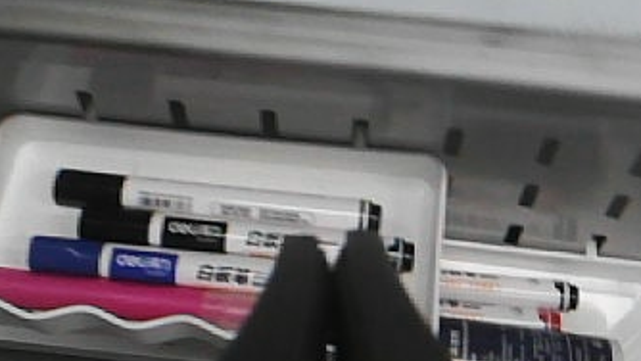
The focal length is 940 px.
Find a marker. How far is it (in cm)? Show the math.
Position in the image: (77, 191)
Edge pixels: (54, 186), (381, 214)
Apparent span = sqrt((381 - 54)^2 + (214 - 186)^2) = 328 px
True span: about 14.5 cm
Depth = focal length * true span / apparent span = 940 * 14.5 / 328 = 41.6 cm
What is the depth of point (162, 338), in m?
0.389
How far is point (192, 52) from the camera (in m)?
0.280
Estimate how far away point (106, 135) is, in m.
0.418
